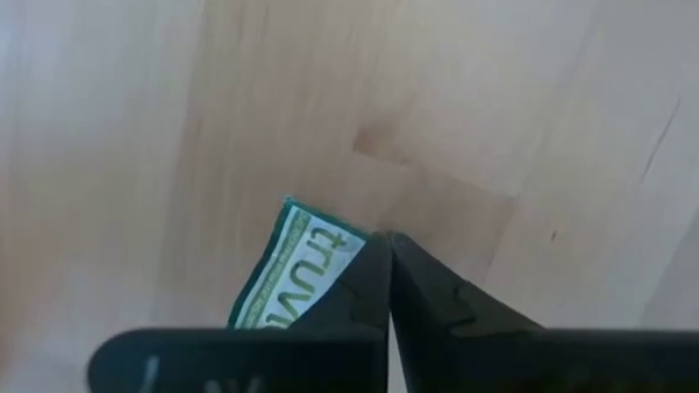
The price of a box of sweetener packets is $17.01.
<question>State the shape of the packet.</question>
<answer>The visible part of the packet looks flat and rectangular.</answer>
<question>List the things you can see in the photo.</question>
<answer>sweetener packet, black gripper, wooden surface</answer>
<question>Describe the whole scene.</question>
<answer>A camera looks down at a pale wooden surface with visible grain and a few dark marks. A green and white Truvia packet lies on it, partly hidden by the black gripper that reaches in from the bottom edge. The rest of the surface is empty.</answer>
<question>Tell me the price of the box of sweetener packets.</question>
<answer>The box of sweetener packets costs $17.01.</answer>
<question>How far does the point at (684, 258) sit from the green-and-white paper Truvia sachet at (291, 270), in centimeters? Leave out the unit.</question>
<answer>10.0</answer>
